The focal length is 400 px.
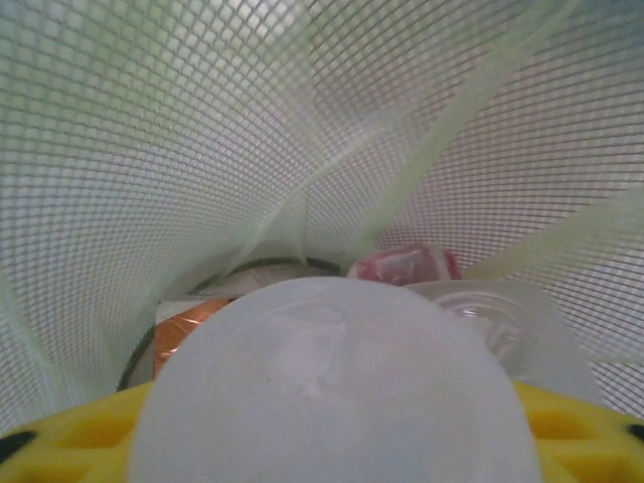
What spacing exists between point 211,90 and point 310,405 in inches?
3.21

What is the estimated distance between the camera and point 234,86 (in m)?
0.104

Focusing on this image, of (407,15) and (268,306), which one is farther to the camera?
(407,15)

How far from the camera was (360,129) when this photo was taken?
0.130 metres

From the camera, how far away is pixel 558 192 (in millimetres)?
132

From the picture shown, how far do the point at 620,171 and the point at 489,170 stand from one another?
0.123 ft

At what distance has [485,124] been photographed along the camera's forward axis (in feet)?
0.401

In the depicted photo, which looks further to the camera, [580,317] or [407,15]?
[580,317]

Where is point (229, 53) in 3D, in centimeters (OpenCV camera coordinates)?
(-2.2, -4.5, 9.4)

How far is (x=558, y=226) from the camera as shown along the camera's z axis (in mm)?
142

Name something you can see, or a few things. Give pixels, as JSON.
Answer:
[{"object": "clear plastic bottle", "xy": [322, 392]}]

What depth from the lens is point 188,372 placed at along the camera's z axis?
0.203 ft

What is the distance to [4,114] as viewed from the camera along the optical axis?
0.075 meters

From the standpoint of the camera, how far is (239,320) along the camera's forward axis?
0.217 feet

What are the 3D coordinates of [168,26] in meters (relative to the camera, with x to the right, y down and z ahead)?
(-0.032, -0.044, 0.081)

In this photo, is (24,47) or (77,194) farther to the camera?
(77,194)

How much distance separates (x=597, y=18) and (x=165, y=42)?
0.095 m
